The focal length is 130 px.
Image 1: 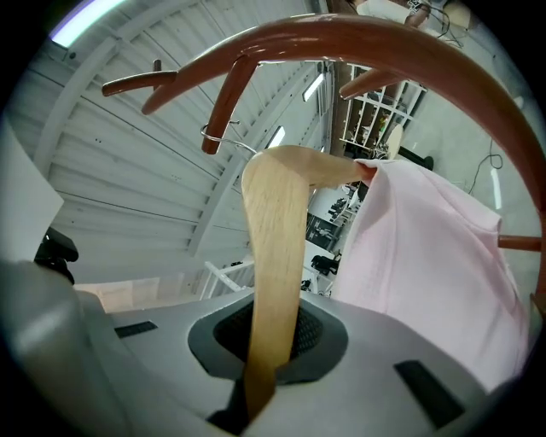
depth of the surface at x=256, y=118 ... 6.0 ft
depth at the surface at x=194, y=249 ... 6.0 ft
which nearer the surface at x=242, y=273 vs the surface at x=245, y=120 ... the surface at x=242, y=273
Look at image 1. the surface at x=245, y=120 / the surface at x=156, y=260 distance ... 7.7 ft
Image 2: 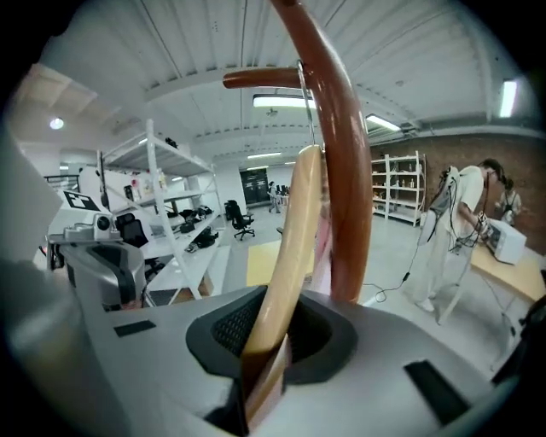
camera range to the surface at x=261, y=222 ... 16.4 ft
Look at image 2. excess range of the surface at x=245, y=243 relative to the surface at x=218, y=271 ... 4.4 ft
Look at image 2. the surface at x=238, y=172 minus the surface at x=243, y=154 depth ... 2.5 ft
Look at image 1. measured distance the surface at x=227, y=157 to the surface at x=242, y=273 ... 5.4 ft
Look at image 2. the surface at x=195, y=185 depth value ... 8.1 ft
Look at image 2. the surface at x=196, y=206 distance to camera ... 8.6 ft
